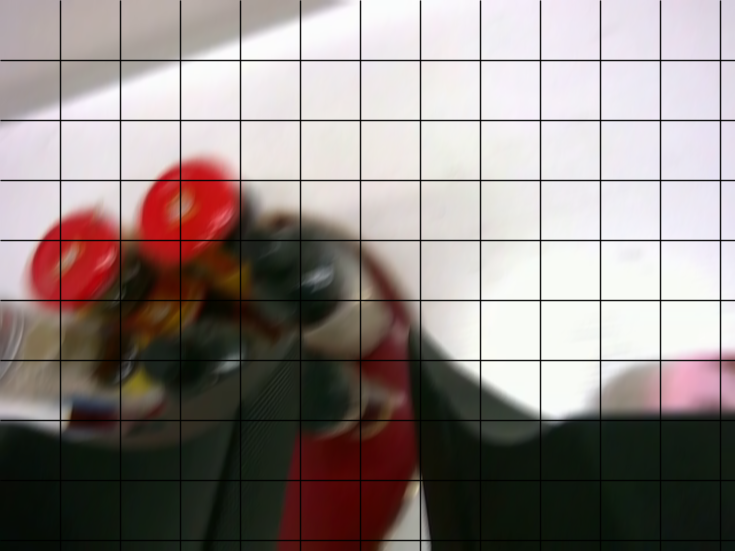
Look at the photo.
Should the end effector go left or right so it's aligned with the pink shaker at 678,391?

Confirmed: right.

